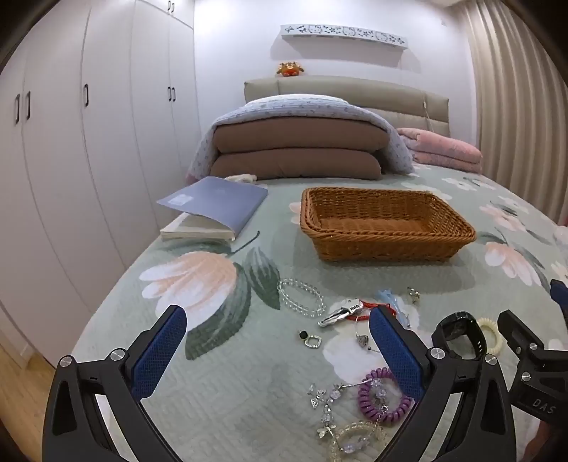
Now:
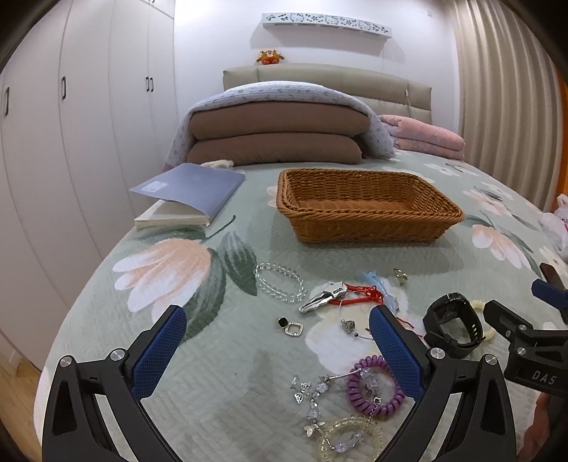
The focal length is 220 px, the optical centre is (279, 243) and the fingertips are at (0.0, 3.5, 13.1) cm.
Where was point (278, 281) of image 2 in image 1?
[299, 297]
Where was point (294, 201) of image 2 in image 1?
[317, 220]
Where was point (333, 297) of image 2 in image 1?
[350, 313]
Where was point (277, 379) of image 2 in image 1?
[295, 384]
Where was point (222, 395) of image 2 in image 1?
[245, 397]
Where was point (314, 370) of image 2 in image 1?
[330, 377]
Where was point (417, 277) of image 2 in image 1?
[430, 295]
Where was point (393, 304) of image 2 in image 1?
[405, 321]
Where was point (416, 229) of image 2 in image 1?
[431, 248]
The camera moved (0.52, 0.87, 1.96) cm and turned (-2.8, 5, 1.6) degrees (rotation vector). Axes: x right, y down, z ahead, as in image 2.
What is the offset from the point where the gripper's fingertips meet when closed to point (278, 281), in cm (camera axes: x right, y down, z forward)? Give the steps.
Same point in image 1: (299, 297)
Lens distortion: small
With the camera's turn undone = (299, 297) rotated by (2.8, -5, -1.6) degrees = (281, 285)
Parallax in y = 285 − 281 = 4 px, too small to triangulate
Depth ≈ 24.8 cm
Right of the camera = (x − centre x) × depth ÷ focal length = (278 − 279) × 24.8 ÷ 220 = -0.1 cm
Down from the camera = (y − centre y) × depth ÷ focal length = (281 − 243) × 24.8 ÷ 220 = 4.3 cm
From the fingertips = (right, down, depth) − fingertips = (-0.1, 4.3, 24.8) − (0.0, 3.5, 13.1) = (-0.1, 0.8, 11.7) cm
Between the fingers? no
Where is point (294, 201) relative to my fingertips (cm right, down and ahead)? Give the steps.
Same point in image 1: (317, 220)
Lens distortion: small
With the camera's turn undone = (317, 220) rotated by (2.8, -5, -1.6) degrees = (297, 209)
Parallax in y = 209 − 201 = 8 px, too small to triangulate
Depth ≈ 36.8 cm
Right of the camera = (x − centre x) × depth ÷ focal length = (294 − 279) × 36.8 ÷ 220 = 2.5 cm
Down from the camera = (y − centre y) × depth ÷ focal length = (201 − 243) × 36.8 ÷ 220 = -7.0 cm
From the fingertips = (right, down, depth) − fingertips = (2.5, -7.0, 36.8) − (0.0, 3.5, 13.1) = (2.5, -10.5, 23.7) cm
Between the fingers? no
